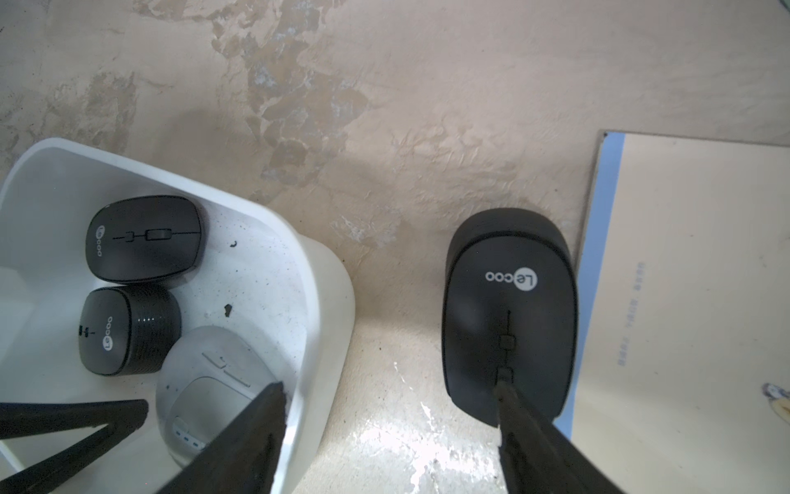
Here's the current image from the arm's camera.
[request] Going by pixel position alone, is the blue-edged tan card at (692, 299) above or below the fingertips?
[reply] above
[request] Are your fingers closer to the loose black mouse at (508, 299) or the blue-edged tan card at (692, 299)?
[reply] the loose black mouse
